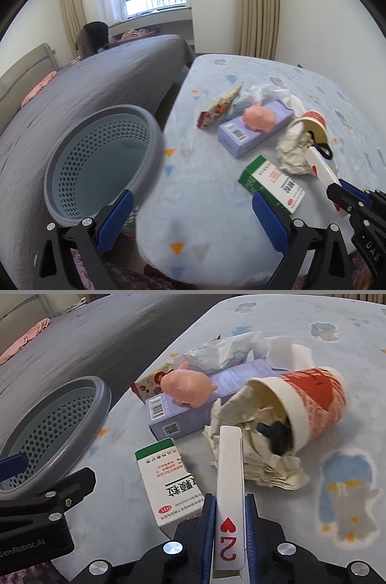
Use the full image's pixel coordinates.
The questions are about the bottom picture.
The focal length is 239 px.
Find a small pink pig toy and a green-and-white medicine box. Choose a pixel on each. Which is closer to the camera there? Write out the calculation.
Small pink pig toy: at (188, 387), depth ≈ 20.1 cm
Green-and-white medicine box: at (172, 482), depth ≈ 17.5 cm
Compare the depths: 17.5 < 20.1
Answer: green-and-white medicine box
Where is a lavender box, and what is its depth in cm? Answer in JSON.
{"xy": [184, 416], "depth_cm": 22.6}
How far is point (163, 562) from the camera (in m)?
0.068
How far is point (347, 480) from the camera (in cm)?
17.9
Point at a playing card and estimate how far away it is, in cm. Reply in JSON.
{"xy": [230, 490], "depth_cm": 12.2}
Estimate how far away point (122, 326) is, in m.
0.568
